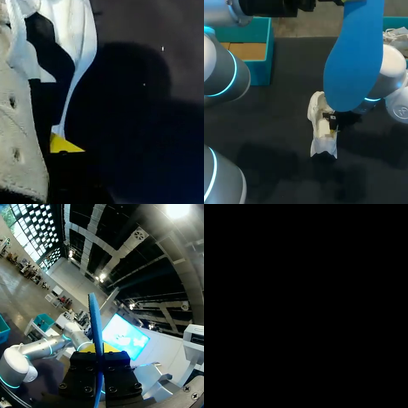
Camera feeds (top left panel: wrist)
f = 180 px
Find the distance between the surface at 171,151 and the camera. Measure in meters.
About 0.155 m.
I want to know how far the surface at 155,34 is from the camera. Measure in meters.
About 0.143 m.
What's the length of the vector from the surface at 155,34 to the surface at 162,128, in meters?
About 0.077 m.
What's the distance between the surface at 136,180 and the surface at 199,95, in meters?
About 0.091 m.
